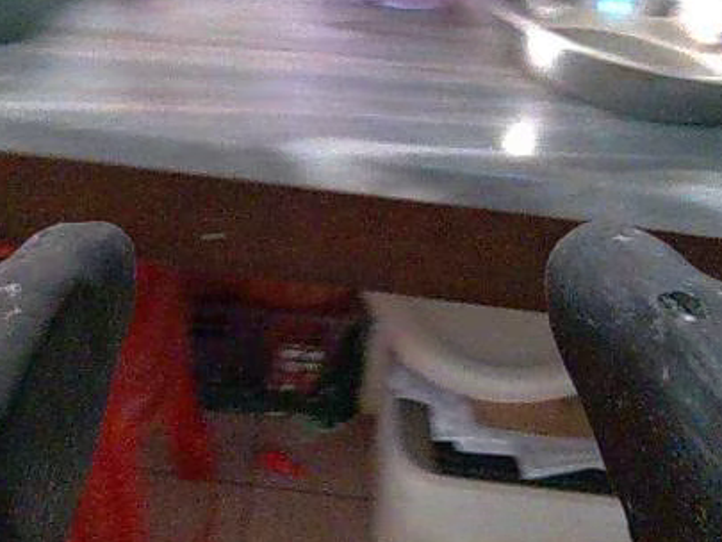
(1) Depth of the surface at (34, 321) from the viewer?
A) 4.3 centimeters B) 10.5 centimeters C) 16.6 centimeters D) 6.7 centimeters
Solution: D)
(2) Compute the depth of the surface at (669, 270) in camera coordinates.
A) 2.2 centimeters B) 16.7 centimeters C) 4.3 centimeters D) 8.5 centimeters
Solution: D)
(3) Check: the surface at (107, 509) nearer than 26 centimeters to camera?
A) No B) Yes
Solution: A)
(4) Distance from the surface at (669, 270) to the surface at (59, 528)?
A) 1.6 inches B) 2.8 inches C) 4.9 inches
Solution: B)
